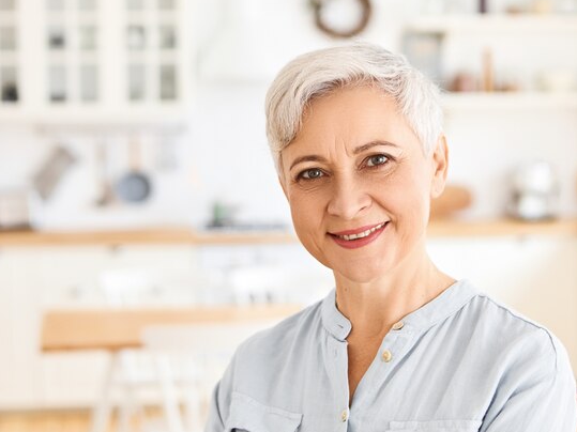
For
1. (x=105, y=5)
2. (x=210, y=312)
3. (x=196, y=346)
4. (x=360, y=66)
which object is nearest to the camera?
(x=360, y=66)

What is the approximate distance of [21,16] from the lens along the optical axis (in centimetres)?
507

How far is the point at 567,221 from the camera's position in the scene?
527 cm

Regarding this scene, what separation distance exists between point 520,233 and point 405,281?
3813 mm

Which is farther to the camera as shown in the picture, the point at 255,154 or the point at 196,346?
the point at 255,154

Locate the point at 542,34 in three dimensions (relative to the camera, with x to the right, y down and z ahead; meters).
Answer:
(1.45, -1.04, 5.67)

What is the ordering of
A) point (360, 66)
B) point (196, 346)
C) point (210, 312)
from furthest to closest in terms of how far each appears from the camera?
point (210, 312), point (196, 346), point (360, 66)

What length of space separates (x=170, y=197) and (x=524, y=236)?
1936mm

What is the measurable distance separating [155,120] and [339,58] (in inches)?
160

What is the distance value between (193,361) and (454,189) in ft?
7.37

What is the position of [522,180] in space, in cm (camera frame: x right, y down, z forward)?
(129, -20, 545)

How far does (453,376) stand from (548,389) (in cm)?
13

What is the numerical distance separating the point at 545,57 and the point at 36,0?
2843 millimetres

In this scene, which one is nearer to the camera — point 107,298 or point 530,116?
point 107,298

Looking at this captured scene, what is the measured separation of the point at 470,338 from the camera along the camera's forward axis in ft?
4.52

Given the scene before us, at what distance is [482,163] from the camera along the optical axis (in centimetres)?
571

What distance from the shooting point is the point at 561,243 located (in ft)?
17.0

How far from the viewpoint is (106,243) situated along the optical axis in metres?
4.93

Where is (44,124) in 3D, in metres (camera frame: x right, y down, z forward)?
(-1.35, -0.51, 5.44)

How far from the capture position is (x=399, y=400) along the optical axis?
1379 mm

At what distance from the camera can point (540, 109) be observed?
569 centimetres

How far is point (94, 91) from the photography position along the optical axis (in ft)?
16.9

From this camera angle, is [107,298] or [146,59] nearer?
[107,298]
